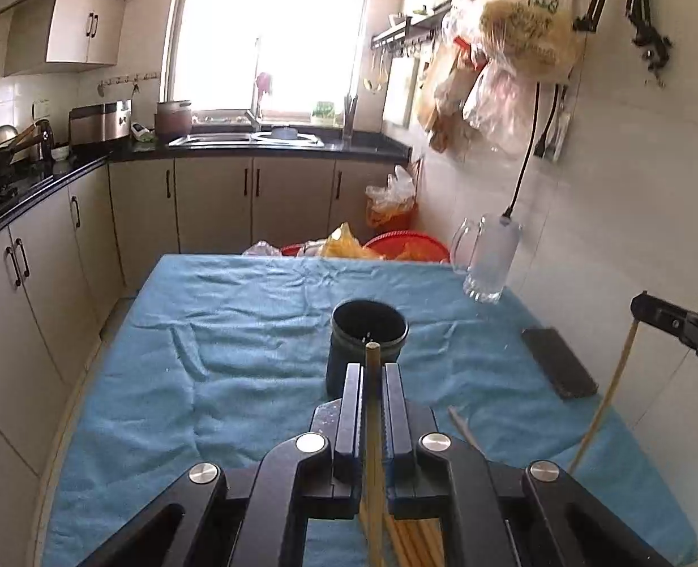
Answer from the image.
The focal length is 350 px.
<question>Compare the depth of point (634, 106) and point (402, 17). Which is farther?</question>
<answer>point (402, 17)</answer>
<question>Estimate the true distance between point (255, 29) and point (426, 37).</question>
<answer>106.6 cm</answer>
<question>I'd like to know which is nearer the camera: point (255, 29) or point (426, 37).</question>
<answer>point (426, 37)</answer>
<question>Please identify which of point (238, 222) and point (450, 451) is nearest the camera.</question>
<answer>point (450, 451)</answer>
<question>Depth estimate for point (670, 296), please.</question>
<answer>38.6 cm</answer>
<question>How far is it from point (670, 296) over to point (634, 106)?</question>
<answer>35.1 cm</answer>
